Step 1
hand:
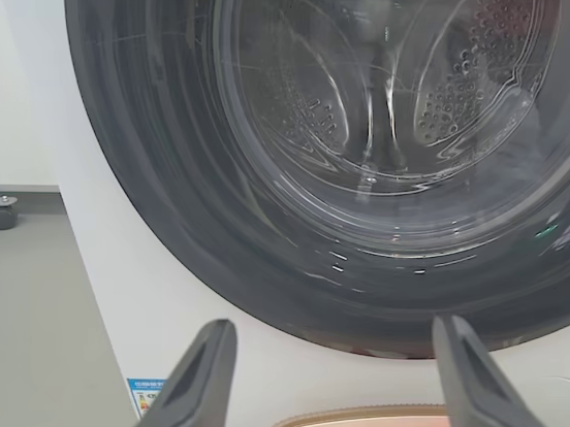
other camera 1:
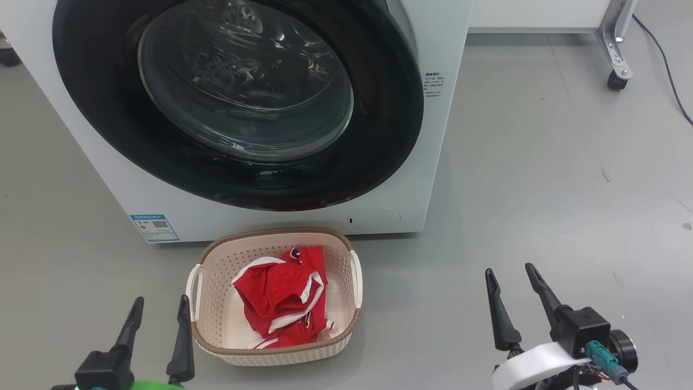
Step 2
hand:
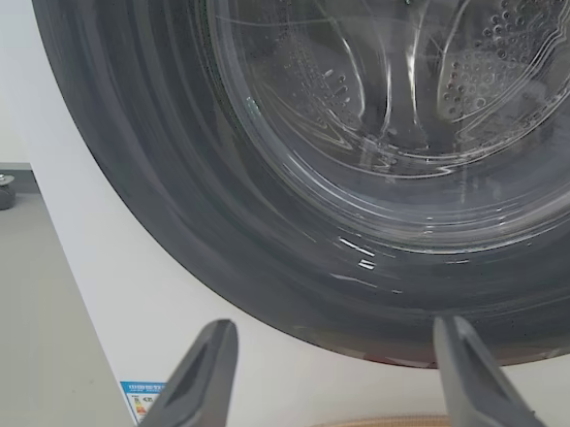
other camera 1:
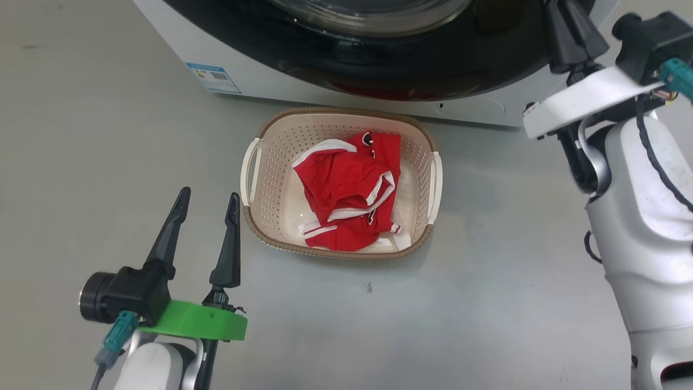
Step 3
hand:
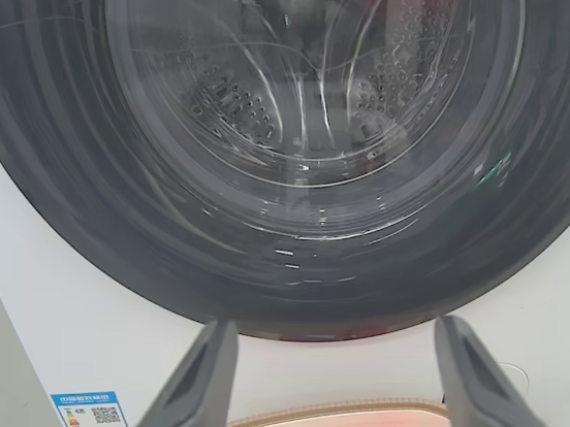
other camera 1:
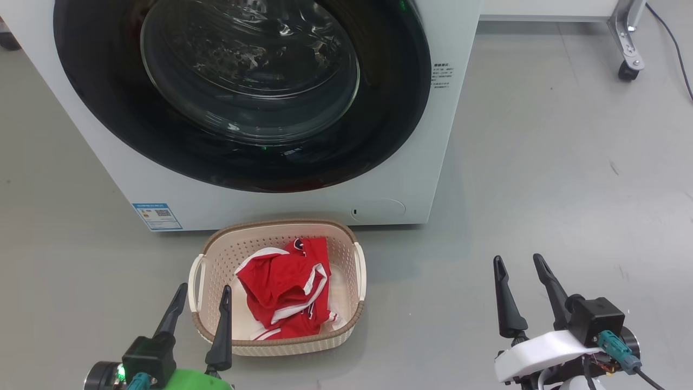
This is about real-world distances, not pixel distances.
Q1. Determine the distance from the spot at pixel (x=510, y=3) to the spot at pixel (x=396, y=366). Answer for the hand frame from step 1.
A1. Approximately 34.8 centimetres.

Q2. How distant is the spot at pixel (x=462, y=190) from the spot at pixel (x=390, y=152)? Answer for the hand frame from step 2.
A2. Approximately 6.7 centimetres.

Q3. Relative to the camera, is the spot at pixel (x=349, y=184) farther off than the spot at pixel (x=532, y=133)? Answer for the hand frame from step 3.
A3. Yes.

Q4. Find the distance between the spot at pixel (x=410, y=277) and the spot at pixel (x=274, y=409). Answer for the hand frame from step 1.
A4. Approximately 21.2 centimetres.

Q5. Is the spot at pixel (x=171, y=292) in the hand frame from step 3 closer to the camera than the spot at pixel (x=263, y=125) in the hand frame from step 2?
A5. No.

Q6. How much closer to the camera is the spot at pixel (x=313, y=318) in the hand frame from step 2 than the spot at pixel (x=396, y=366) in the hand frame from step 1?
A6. 8.7 centimetres.

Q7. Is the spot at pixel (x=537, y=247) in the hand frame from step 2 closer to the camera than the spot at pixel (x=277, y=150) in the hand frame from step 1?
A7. Yes.

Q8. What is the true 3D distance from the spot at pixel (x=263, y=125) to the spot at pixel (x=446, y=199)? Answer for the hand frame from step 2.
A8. Approximately 16.0 centimetres.

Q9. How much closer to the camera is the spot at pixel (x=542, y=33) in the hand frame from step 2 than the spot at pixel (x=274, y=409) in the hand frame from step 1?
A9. 17.0 centimetres.

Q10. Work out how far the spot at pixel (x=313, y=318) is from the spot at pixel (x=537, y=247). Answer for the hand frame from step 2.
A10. Approximately 18.8 centimetres.

